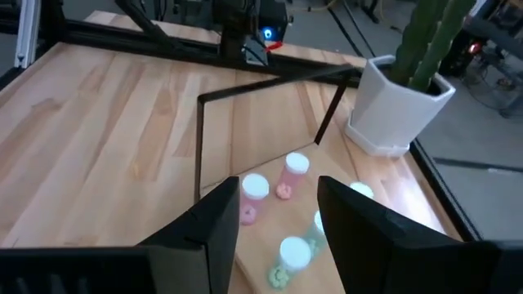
Q1. Estimate the left/right move needed to align the gripper with the round white cap at pixel (297, 162).
A1. 30 millimetres right

Q2. Determine the axial distance between the fingertips and the round white cap at pixel (297, 162).
A2. 169 millimetres

